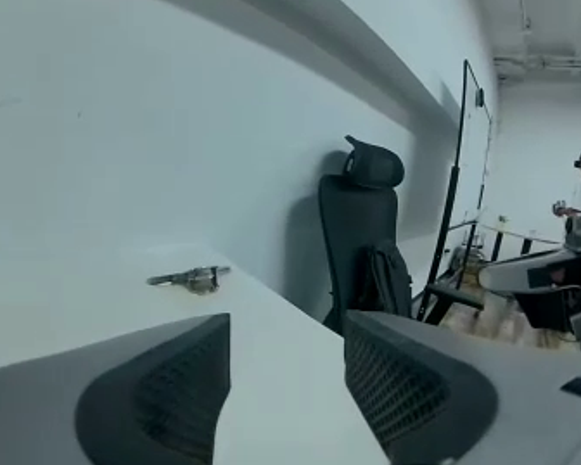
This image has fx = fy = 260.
The point at [363, 18] is how far from the camera? Say it as you would aloud. -> Sixty-six centimetres
What's the camera depth reading for the point at [358, 56]? Say it as you would aloud. -> Eighty-nine centimetres
How far is the point at [80, 177] from where the picture was taken? Say it as you would aloud. -> Forty-six centimetres
